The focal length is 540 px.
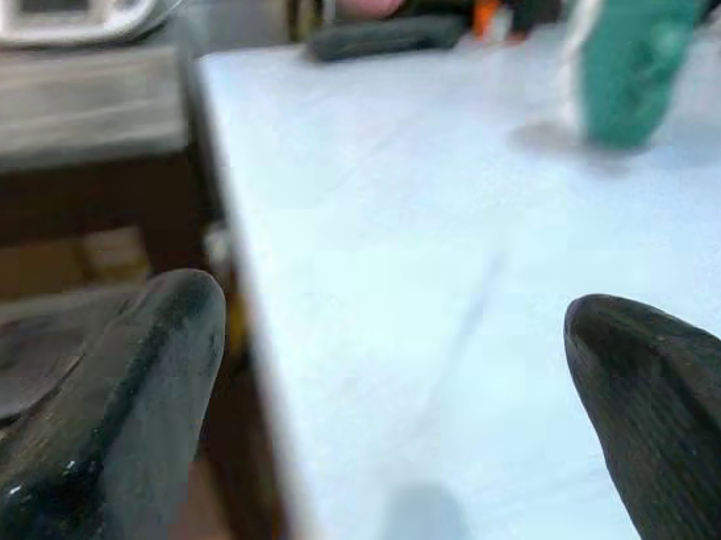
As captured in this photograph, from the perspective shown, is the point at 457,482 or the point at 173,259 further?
the point at 173,259

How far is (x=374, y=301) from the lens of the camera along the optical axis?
236mm

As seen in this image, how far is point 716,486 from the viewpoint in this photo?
0.06m

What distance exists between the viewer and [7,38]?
0.71 metres

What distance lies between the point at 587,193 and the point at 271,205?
19.1 cm

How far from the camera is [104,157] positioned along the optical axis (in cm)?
44.1

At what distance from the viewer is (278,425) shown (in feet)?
0.62

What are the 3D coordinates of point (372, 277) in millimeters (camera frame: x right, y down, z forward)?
(6, 4, 251)

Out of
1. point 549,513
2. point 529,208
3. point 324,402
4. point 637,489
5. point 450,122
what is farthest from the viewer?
point 450,122

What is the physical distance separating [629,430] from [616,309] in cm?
2.0

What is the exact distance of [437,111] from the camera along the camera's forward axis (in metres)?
0.47

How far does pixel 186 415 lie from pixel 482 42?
0.74m

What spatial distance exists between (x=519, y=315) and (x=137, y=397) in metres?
0.19

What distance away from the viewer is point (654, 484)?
74 millimetres

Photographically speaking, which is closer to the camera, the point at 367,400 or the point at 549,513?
the point at 549,513

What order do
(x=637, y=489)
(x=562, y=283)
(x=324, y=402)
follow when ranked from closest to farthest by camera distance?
(x=637, y=489), (x=324, y=402), (x=562, y=283)

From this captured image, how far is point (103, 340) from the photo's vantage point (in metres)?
0.07

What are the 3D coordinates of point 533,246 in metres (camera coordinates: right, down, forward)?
(0.088, -0.012, 0.272)

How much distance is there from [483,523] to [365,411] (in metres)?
0.05

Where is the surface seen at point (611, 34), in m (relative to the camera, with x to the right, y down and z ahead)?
(0.158, -0.148, 0.334)

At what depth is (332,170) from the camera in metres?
0.36

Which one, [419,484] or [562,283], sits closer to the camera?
[419,484]

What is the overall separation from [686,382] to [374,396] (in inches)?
5.11
